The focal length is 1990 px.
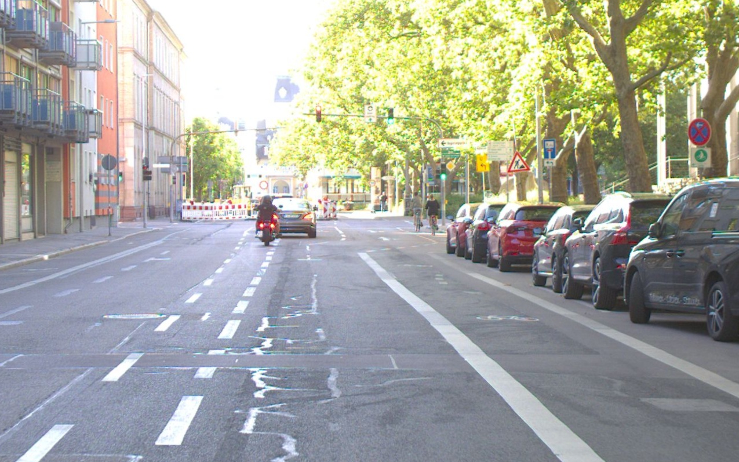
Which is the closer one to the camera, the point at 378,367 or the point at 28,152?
the point at 378,367

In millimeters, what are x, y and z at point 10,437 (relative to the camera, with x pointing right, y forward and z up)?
(-2186, 12047, -1247)

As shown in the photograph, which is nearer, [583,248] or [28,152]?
[583,248]

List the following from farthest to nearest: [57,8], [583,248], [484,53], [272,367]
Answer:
1. [484,53]
2. [57,8]
3. [583,248]
4. [272,367]

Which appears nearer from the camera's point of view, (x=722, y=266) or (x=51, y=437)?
(x=51, y=437)

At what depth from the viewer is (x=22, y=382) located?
15.5 m

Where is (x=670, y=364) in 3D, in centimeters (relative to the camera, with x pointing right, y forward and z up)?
(270, 1784, -118)

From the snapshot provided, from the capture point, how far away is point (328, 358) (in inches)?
702

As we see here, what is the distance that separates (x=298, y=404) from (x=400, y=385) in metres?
1.51

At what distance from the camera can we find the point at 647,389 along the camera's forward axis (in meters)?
15.4

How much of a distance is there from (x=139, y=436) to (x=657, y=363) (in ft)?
22.5

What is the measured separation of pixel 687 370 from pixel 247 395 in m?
4.47

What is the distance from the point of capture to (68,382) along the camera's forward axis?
50.4ft

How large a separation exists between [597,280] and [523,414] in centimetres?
1700

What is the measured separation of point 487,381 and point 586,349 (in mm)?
3695

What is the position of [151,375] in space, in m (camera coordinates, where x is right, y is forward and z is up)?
(-1.76, 15.96, -1.16)

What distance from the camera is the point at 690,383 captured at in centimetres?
1608

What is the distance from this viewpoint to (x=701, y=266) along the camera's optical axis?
2216 centimetres

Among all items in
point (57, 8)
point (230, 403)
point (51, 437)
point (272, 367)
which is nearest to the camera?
point (51, 437)

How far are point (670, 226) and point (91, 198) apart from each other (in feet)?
184

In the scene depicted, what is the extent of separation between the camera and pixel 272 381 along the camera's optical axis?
1566 centimetres

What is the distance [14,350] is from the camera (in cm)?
1848

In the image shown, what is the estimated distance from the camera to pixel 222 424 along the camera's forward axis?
1293 centimetres
